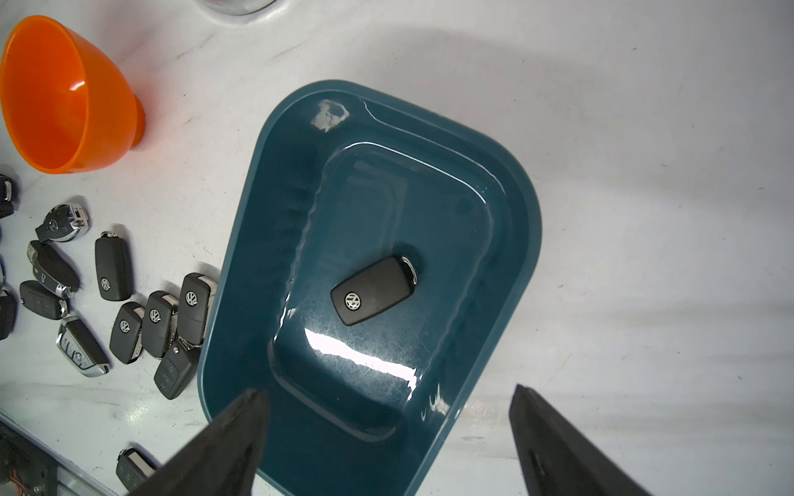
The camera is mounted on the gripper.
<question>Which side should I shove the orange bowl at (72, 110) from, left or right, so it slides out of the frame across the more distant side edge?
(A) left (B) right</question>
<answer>A</answer>
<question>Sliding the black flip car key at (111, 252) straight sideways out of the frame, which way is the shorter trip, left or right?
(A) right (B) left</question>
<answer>B</answer>
